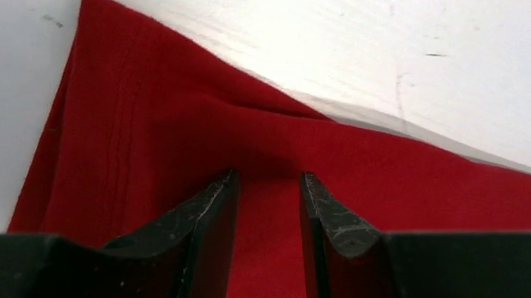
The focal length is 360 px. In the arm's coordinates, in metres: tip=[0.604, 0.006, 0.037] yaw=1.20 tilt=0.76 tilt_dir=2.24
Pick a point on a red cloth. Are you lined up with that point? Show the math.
Red cloth: at (151, 116)
Spot straight below the gripper: (261, 173)
Offset right in the picture ≈ -0.043 m
Offset up in the picture ≈ 0.028 m
Picture right, in the arm's axes = (cos(yaw), sin(yaw)) = (cos(1.20), sin(1.20)) = (0.362, 0.932)
Picture up, in the arm's axes = (-sin(yaw), cos(yaw)) = (-0.932, 0.362)
Move = offset right × picture right + offset up × picture up = -0.043 × (0.362, 0.932) + 0.028 × (-0.932, 0.362) = (-0.042, -0.030) m
Goal = tip + move = (0.604, 0.006) + (-0.042, -0.030) = (0.562, -0.024) m
Length of the move = √((-0.042)² + (-0.030)²) = 0.052 m
Lined up (within 0.02 m)? 0.052 ≥ 0.02, so no
